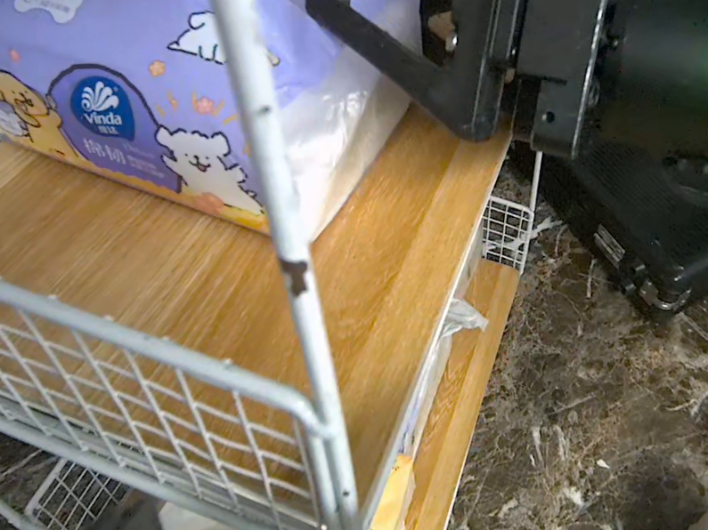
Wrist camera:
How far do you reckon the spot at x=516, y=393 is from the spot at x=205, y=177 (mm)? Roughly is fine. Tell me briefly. 322 mm or so.
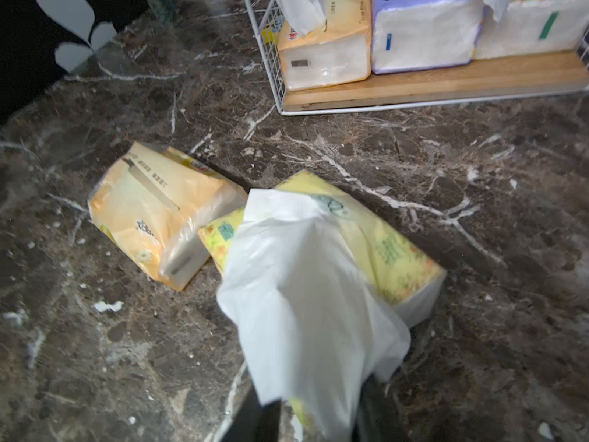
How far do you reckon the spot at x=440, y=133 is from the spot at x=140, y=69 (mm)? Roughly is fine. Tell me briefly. 490 mm or so.
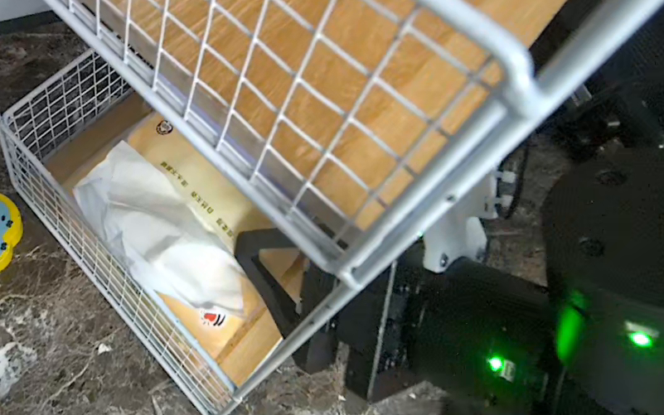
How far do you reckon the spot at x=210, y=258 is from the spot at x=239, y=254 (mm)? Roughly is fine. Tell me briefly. 17 mm or so.
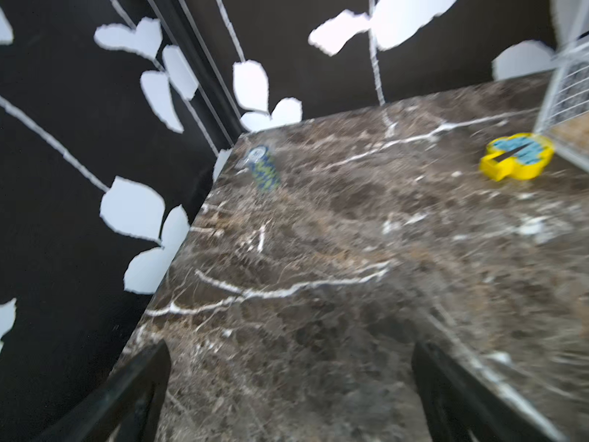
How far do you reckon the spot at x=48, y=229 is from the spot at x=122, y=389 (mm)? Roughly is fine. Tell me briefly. 273 mm or so.
